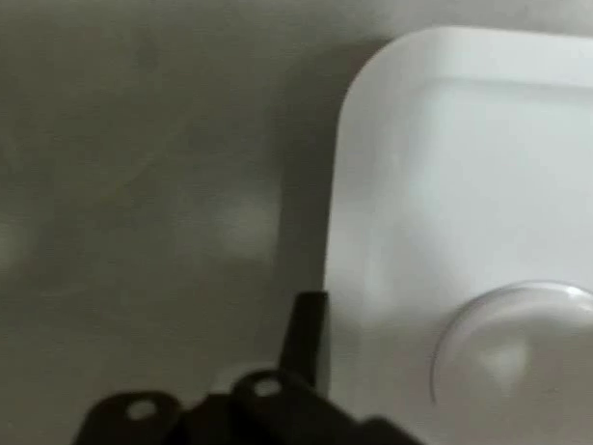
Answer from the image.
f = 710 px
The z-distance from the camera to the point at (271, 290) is 8 inches.
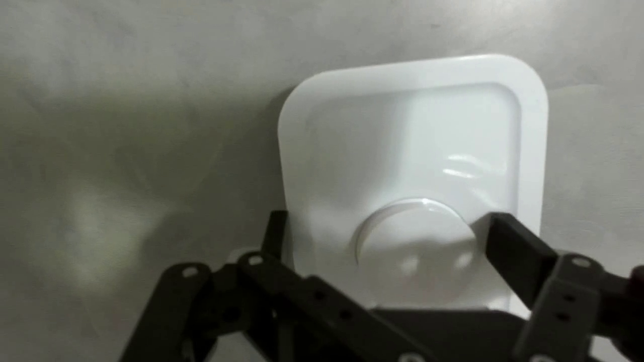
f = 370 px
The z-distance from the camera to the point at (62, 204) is 8 inches.
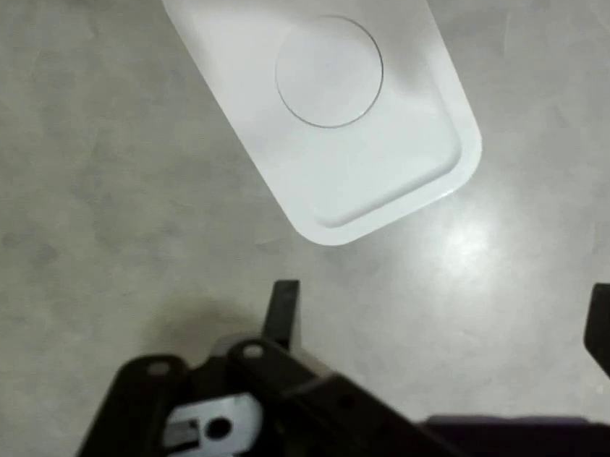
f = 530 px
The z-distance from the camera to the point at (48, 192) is 18 inches.
